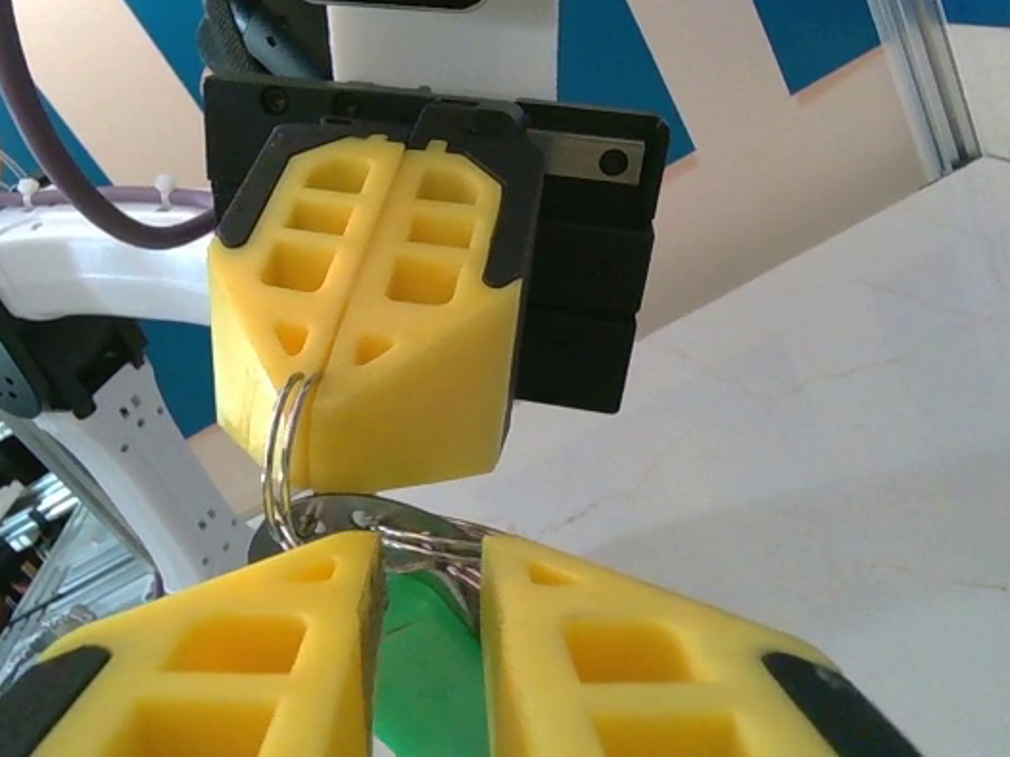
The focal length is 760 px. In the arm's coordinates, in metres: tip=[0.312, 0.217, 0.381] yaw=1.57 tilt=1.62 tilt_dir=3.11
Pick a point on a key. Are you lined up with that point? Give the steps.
Key: at (427, 652)
Where the gripper would land if it went straight down: (448, 586)
Gap right in the image: about -0.008 m
Gap up in the image: about 0.000 m
Image right, in the arm's axes = (cos(yaw), sin(yaw)) = (cos(1.57), sin(1.57)) = (0.001, 1.000)
Image up, in the arm's axes = (-sin(yaw), cos(yaw)) = (-1.000, 0.001)
Move = gap right * image right + gap up * image up = -0.008 * (0.001, 1.000) + 0.000 * (-1.000, 0.001) = (0.000, -0.008) m
New position = tip + move = (0.312, 0.217) + (0.000, -0.008) = (0.312, 0.209) m
Length of the move = sqrt(0.000^2 + (-0.008)^2) = 0.008 m
Lined up (within 0.02 m)? 0.008 < 0.02, so yes
